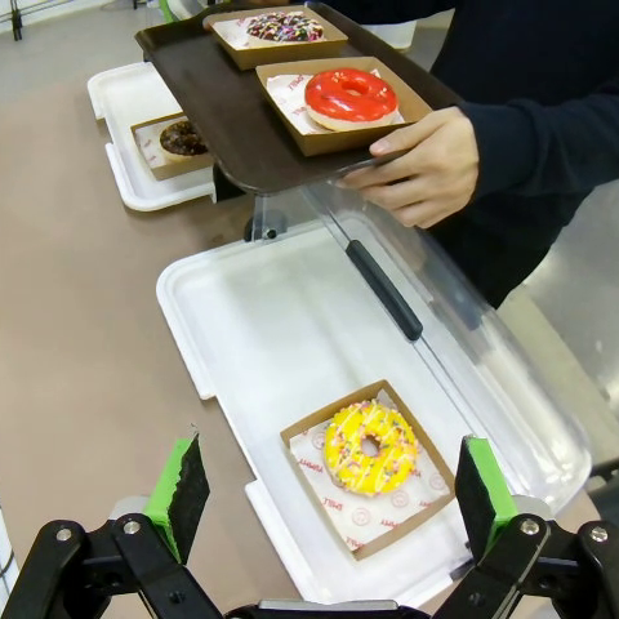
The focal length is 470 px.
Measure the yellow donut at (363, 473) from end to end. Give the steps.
Actual size: about 9.1 cm
Endpoints: (324, 454), (414, 441)
Size in pixels = sqrt((414 - 324)^2 + (454 - 441)^2) = 91 px
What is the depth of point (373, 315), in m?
0.56
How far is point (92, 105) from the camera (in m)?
0.74
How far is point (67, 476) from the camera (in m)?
0.41
